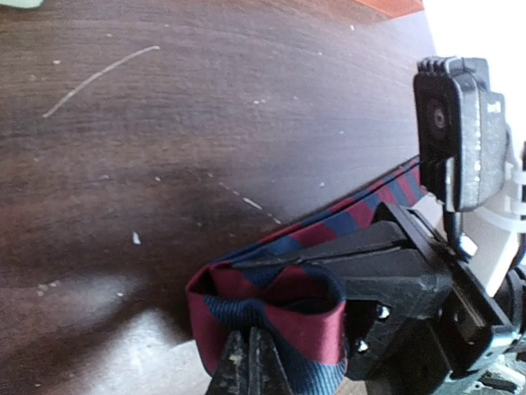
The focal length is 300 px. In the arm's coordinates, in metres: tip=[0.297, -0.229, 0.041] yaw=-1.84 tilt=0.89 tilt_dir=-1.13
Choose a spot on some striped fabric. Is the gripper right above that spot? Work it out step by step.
Striped fabric: at (296, 302)
Spot straight below the gripper: (248, 342)
Offset right in the picture: about 0.020 m
Offset up in the picture: about 0.012 m
Picture right, in the arm's axes = (cos(yaw), sin(yaw)) = (cos(-1.84), sin(-1.84)) = (-0.266, -0.964)
Picture up, in the arm's axes = (-sin(yaw), cos(yaw)) = (0.964, -0.266)
Move = offset right * picture right + offset up * picture up = 0.020 * (-0.266, -0.964) + 0.012 * (0.964, -0.266) = (0.006, -0.022) m
Target = tip + move = (0.297, -0.229) + (0.006, -0.022) = (0.303, -0.251) m
Distance to move = sqrt(0.006^2 + (-0.022)^2) = 0.023 m
Lined up (within 0.02 m)? 0.023 >= 0.02, so no
